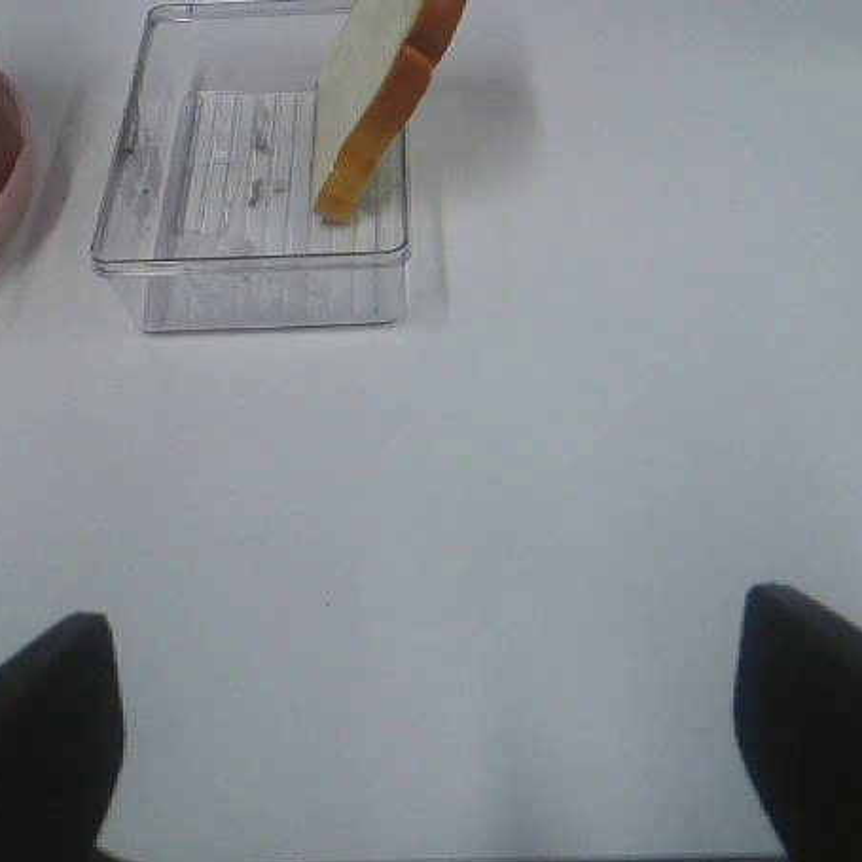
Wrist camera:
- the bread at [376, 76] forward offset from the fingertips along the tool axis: 0.339 meters.
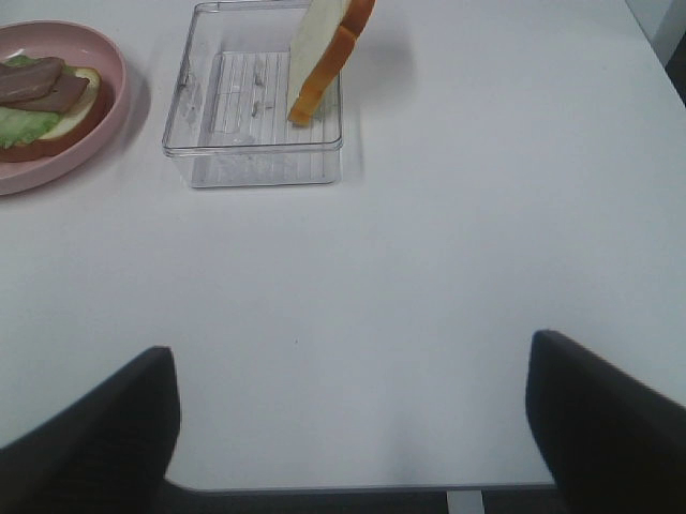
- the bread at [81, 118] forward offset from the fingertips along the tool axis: 0.355 meters.
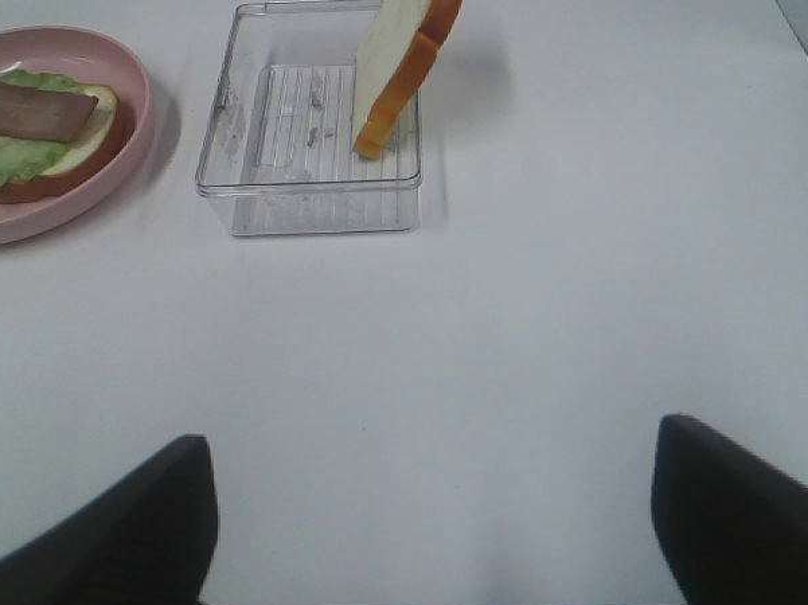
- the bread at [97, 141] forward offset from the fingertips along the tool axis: 0.360 meters.
